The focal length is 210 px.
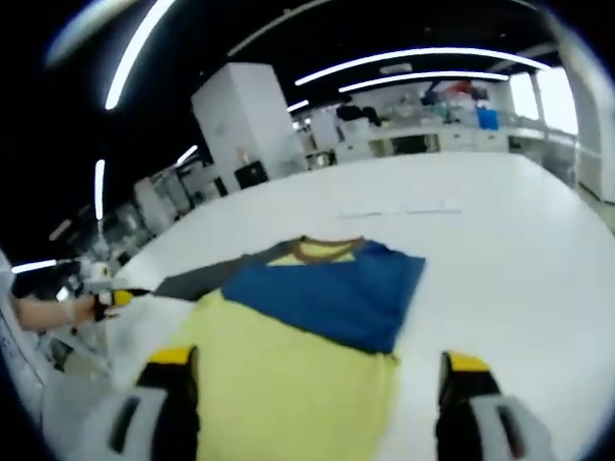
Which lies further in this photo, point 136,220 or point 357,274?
point 136,220

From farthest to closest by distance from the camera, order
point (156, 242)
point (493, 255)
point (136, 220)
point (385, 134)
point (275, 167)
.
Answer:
1. point (136, 220)
2. point (275, 167)
3. point (385, 134)
4. point (156, 242)
5. point (493, 255)

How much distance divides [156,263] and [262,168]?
2.192 metres

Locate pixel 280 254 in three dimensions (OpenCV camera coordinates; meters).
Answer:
(-0.051, 0.046, 0.400)

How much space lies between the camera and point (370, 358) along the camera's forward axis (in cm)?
16.2

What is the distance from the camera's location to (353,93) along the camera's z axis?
203.51 inches

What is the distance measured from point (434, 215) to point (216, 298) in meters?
0.428

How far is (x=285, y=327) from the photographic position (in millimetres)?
233

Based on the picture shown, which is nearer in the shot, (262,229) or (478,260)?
(478,260)

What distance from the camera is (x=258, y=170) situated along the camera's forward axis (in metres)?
2.652

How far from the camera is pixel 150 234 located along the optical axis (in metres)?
4.361

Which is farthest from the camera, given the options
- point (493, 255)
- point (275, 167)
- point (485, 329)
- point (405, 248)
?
point (275, 167)

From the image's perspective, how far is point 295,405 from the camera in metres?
0.140

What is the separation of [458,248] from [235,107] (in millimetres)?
3042

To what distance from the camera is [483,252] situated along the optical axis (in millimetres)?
218

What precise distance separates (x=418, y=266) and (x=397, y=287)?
0.046 m

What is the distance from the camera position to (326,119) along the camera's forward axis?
2201mm

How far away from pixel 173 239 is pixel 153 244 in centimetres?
40.0

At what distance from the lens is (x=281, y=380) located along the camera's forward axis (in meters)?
0.169

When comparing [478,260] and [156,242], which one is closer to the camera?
[478,260]

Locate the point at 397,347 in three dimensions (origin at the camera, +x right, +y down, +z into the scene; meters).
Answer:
(0.085, 0.109, 0.165)

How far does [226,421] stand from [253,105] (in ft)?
10.367

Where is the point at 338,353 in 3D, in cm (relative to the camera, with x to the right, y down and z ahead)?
(3.0, 11.9, 18.0)
